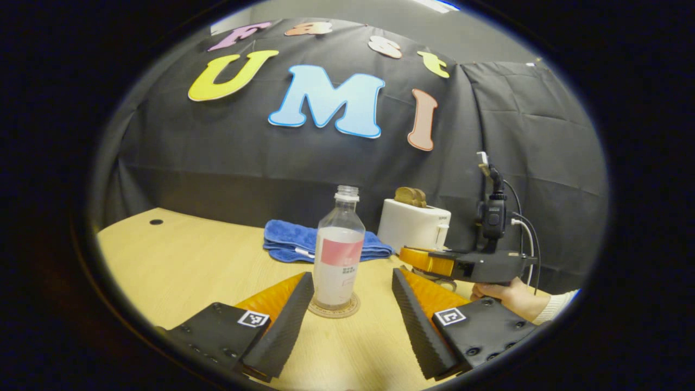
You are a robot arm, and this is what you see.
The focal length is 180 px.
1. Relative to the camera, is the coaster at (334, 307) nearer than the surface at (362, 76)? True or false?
true
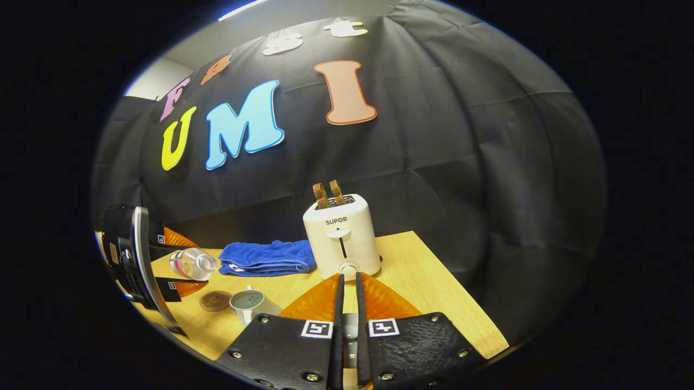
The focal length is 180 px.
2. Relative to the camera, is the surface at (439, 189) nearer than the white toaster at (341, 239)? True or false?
false
